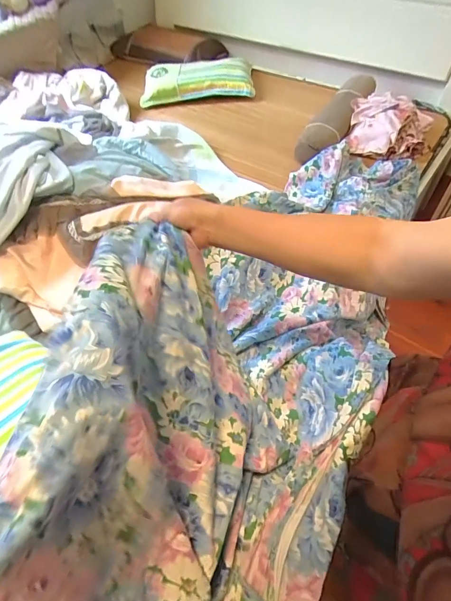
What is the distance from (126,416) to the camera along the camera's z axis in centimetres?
27.4

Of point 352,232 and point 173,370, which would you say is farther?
point 173,370

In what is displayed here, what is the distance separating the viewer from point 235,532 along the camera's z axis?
501 mm

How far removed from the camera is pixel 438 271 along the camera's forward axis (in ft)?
1.136

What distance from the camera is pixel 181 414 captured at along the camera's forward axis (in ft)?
1.458

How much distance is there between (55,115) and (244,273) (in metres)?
1.001

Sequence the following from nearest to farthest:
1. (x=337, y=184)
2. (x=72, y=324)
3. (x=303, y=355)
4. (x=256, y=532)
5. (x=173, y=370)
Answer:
(x=72, y=324) → (x=173, y=370) → (x=256, y=532) → (x=303, y=355) → (x=337, y=184)

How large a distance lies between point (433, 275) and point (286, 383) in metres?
0.415

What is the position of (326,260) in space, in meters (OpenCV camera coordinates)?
(0.119, -0.047, 0.417)

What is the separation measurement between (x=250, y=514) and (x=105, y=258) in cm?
42.5

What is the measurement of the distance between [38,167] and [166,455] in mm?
700

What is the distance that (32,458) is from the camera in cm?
22.3

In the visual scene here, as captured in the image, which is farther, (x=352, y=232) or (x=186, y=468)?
(x=186, y=468)

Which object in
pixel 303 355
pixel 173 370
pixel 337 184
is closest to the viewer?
pixel 173 370

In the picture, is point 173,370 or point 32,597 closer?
point 32,597

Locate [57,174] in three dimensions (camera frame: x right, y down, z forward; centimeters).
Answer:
(-41.0, -30.7, 86.9)

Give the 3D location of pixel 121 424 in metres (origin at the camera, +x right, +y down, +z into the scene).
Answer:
(-0.079, 0.095, 0.271)

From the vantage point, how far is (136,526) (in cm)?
33.9

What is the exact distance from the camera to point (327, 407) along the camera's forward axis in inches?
25.34

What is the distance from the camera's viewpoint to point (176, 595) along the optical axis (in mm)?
393

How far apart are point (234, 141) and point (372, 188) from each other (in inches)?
24.34

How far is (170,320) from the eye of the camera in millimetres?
442
